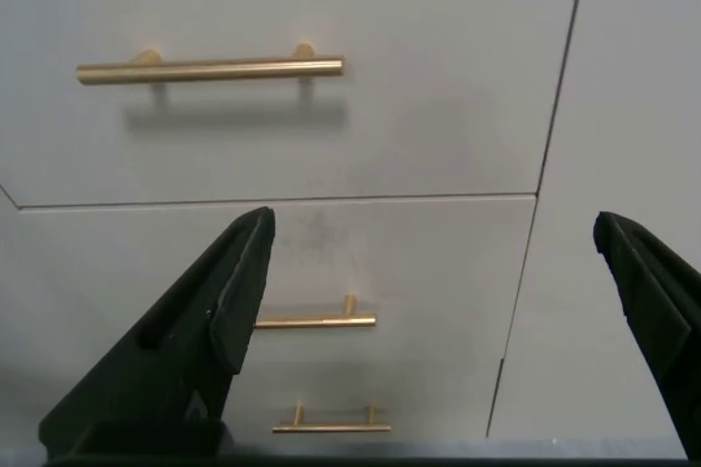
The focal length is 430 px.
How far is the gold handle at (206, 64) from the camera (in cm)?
24.2
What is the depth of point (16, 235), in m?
0.363
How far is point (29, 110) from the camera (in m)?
0.284
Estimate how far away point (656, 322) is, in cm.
9.3
